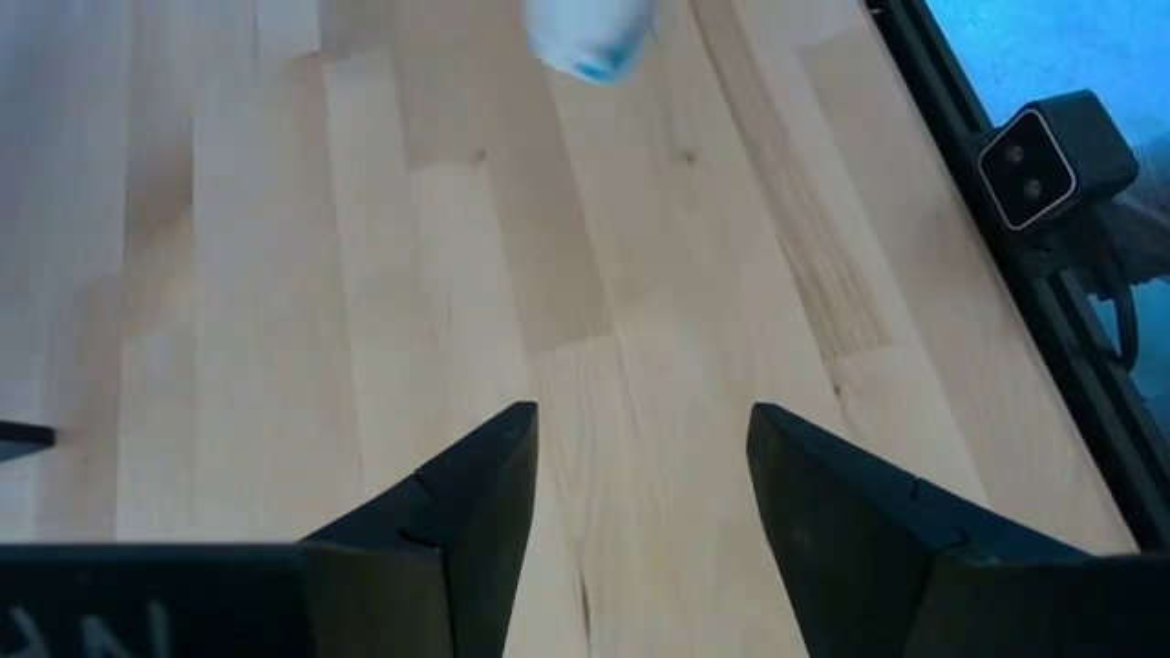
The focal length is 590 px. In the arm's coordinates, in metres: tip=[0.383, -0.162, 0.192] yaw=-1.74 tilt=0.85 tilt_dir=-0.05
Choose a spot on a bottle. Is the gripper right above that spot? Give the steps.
Bottle: at (587, 33)
Going straight down, the gripper lands at: (671, 564)
Error right in the picture ≈ -0.015 m
Error up in the picture ≈ 0.168 m
Picture right, in the arm's axes = (cos(yaw), sin(yaw)) = (cos(-1.74), sin(-1.74)) = (-0.168, -0.986)
Picture up, in the arm's axes = (-sin(yaw), cos(yaw)) = (0.986, -0.168)
Move = error right × picture right + error up × picture up = -0.015 × (-0.168, -0.986) + 0.168 × (0.986, -0.168) = (0.168, -0.013) m
New position = tip + move = (0.383, -0.162) + (0.168, -0.013) = (0.551, -0.175) m
Distance to move = √(0.168² + (-0.013)²) = 0.169 m
Lined up (within 0.02 m)? 0.169 ≥ 0.02, so no
